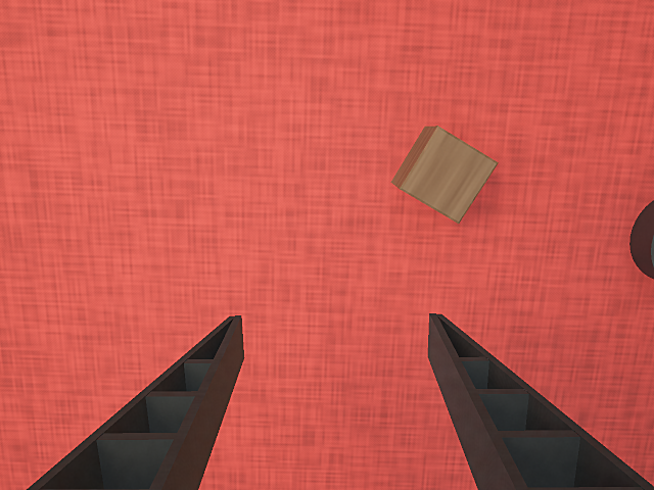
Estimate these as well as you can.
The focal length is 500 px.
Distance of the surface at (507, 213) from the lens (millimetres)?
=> 197 mm from the camera.
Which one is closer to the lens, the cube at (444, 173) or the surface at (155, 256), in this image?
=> The cube at (444, 173), by the look of it.
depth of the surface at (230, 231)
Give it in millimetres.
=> Somewhere near 199 mm.
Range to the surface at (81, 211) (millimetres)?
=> Maybe 197 mm.
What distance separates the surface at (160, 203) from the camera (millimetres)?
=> About 196 mm.
